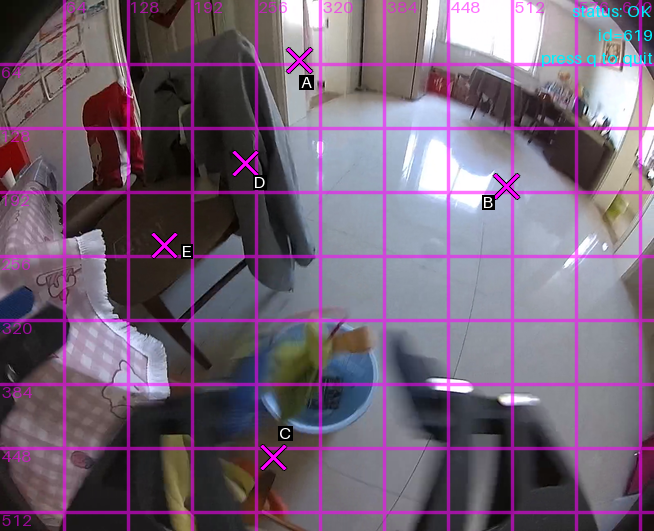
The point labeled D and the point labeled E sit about 0.254 m from each other.
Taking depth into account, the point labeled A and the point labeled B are 1.795 m apart.
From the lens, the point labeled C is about 0.556 m away.
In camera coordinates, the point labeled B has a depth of 1.355 m.
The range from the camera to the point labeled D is 0.402 m.
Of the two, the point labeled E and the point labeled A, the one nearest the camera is the point labeled E.
